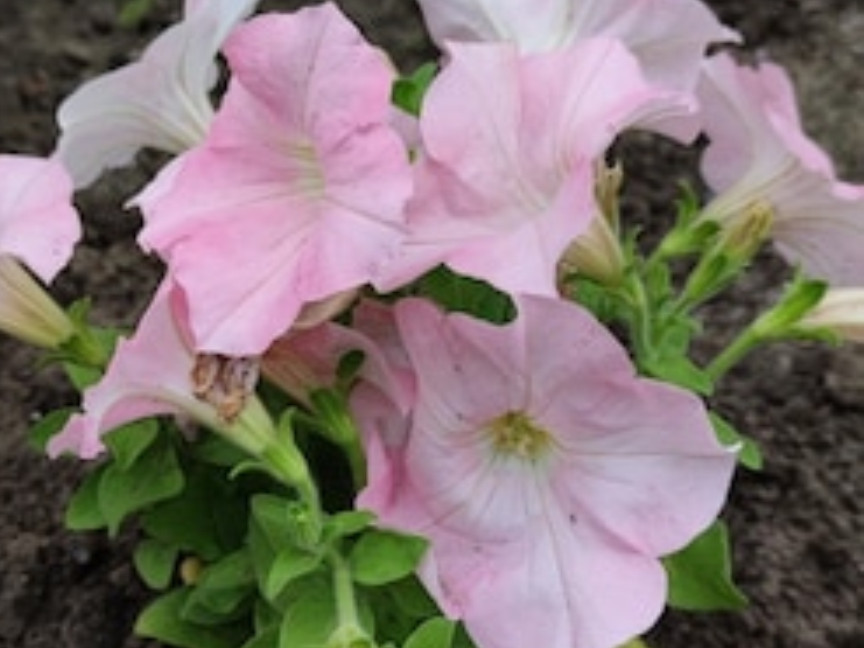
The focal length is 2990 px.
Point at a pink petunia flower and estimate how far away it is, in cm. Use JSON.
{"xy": [536, 478], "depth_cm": 63.3}
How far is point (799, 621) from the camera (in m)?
0.76
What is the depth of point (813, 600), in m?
0.77
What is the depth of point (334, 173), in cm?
61.5
